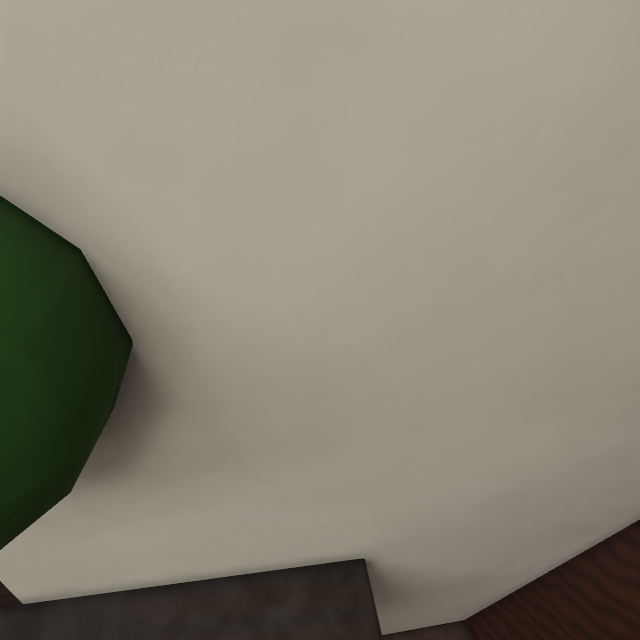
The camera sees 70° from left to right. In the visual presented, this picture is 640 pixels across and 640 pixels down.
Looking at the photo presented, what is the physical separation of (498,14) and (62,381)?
225 mm

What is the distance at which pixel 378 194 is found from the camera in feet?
0.696

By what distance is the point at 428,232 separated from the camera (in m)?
0.234

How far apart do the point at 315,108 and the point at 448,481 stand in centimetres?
42.7

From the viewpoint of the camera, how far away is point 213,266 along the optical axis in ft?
0.740

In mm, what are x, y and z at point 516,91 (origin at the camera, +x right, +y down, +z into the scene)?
(81, -94, 188)

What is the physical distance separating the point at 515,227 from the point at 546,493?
1.541ft

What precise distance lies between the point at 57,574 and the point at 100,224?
46.4 cm

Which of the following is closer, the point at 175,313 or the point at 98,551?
the point at 175,313

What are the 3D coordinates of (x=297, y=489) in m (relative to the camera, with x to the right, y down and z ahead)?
(-0.022, 0.162, 0.436)

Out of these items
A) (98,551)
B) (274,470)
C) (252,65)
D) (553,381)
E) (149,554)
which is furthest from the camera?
(149,554)

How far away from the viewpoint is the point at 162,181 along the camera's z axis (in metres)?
0.189

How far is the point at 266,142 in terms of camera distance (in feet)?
0.606

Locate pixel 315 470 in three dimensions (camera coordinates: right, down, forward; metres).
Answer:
(-0.004, 0.137, 0.413)

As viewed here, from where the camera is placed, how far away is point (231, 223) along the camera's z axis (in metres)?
0.209

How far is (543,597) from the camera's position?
980 mm

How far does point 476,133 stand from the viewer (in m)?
0.198

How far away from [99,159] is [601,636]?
1106mm

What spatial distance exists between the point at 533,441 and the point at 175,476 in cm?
34.0

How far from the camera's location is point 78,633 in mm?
526

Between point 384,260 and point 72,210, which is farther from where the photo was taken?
point 384,260

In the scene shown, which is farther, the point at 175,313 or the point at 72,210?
the point at 175,313

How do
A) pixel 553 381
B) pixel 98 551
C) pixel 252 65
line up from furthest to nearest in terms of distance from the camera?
pixel 98 551 > pixel 553 381 > pixel 252 65
